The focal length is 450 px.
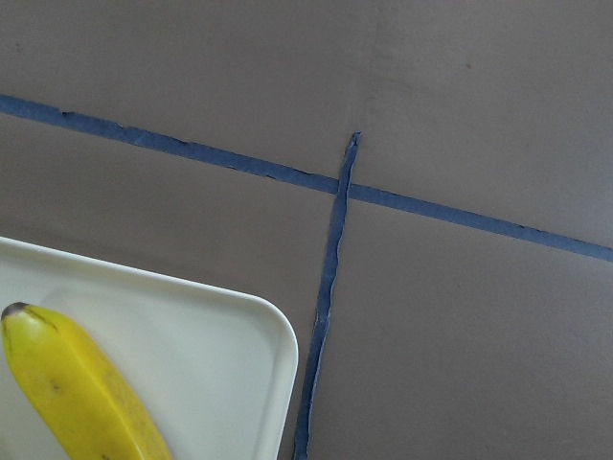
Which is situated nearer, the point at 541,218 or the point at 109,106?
the point at 109,106

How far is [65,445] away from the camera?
0.198 meters

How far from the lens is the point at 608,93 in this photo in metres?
0.354

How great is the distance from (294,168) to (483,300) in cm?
15.6

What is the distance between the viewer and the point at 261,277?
26.4cm

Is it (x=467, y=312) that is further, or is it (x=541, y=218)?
(x=541, y=218)

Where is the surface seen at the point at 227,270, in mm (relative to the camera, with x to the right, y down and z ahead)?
(-46, 22, 259)

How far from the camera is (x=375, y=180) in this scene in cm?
29.0

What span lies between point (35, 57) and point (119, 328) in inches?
6.12

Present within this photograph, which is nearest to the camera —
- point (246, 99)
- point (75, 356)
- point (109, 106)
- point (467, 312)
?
point (75, 356)

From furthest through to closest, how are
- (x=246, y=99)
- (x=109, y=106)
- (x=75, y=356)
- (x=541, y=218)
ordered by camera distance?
(x=541, y=218) → (x=246, y=99) → (x=109, y=106) → (x=75, y=356)

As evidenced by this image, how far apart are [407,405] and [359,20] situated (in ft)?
0.833

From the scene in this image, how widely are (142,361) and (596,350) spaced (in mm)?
313

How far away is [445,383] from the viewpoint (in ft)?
0.950

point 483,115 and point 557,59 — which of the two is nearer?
point 483,115

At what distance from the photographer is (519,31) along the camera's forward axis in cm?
33.6

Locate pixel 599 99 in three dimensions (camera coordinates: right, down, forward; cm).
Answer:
(23.1, -10.6, 35.1)

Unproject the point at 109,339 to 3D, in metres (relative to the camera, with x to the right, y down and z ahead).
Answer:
(-0.105, 0.057, 0.237)

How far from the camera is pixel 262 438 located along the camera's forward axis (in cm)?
25.0

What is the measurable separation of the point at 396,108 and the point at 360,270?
11.2cm

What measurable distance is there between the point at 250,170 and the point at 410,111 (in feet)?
0.388

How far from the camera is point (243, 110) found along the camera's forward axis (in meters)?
0.272

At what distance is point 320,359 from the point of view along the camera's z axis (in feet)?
0.879
